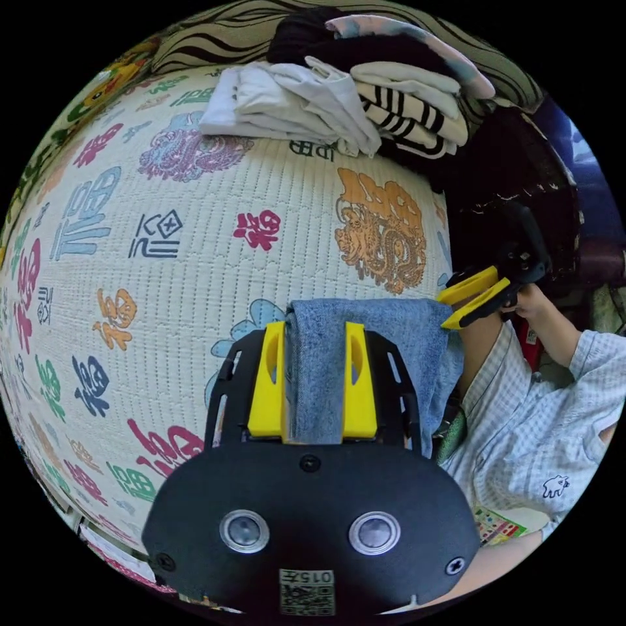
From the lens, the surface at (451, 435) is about 43.7 cm away.
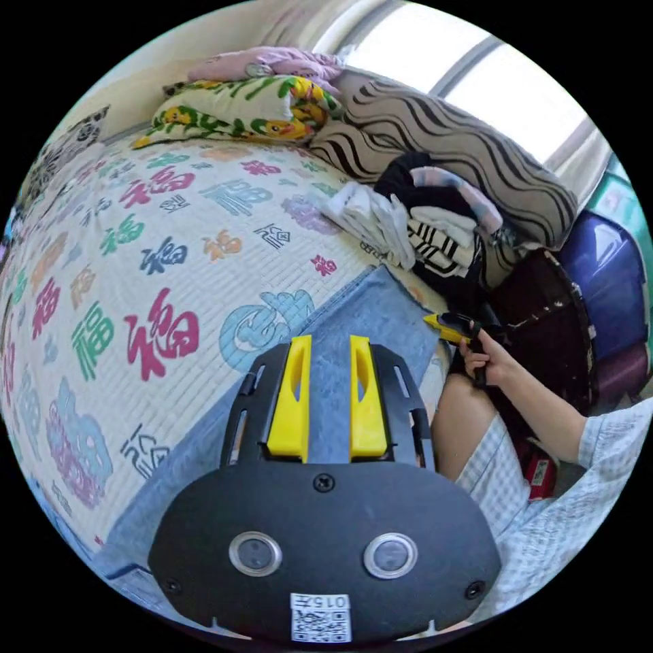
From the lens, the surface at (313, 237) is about 42.1 cm away.
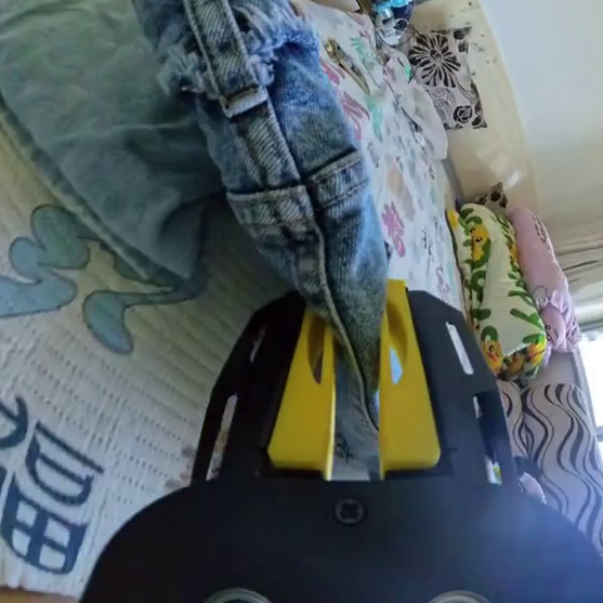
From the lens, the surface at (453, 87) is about 149.3 cm away.
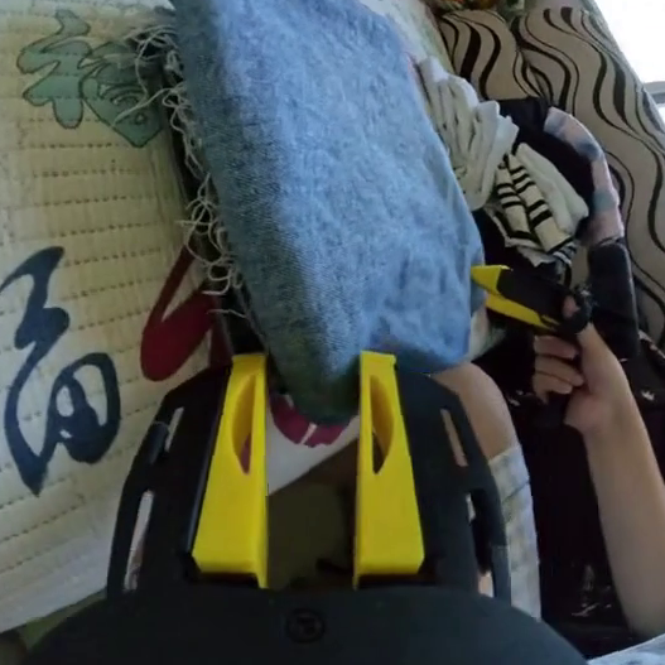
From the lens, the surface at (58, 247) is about 13.6 cm away.
